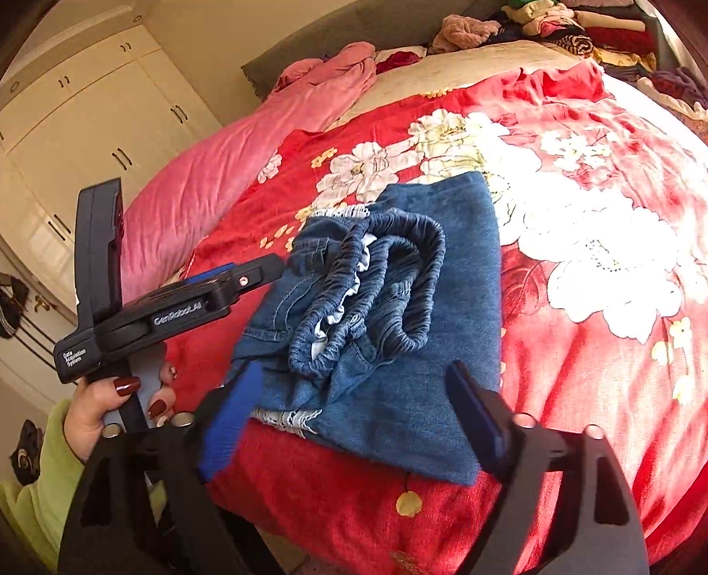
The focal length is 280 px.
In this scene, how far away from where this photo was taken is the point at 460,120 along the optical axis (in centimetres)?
33.9

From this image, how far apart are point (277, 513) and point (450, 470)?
0.438ft

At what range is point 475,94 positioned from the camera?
0.341m

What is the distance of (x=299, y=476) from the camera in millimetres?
154

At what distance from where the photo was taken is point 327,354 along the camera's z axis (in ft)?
0.484

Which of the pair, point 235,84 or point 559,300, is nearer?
point 559,300

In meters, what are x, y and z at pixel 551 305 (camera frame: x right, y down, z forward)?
(0.125, 0.011, 0.143)

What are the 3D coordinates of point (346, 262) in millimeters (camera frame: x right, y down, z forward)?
(-4, -14, 158)

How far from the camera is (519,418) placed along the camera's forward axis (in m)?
0.068

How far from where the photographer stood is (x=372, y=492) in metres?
0.131

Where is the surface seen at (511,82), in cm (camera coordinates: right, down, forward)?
(26.5, -34.8, 31.3)

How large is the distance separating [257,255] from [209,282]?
0.251 m

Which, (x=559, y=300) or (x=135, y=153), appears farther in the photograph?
(x=135, y=153)

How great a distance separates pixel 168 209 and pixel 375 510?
663 millimetres

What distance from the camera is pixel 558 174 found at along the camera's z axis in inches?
7.88

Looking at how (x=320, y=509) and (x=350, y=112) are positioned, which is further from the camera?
(x=350, y=112)

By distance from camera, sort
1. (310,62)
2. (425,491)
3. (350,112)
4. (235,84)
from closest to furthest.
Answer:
(425,491), (350,112), (310,62), (235,84)

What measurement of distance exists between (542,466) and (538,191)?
0.235m

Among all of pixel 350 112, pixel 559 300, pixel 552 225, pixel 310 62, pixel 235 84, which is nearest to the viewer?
pixel 559 300

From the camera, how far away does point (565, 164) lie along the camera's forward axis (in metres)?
0.203

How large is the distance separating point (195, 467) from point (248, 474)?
16.0cm

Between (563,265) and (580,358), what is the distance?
0.218 ft

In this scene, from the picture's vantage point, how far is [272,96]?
104.4cm
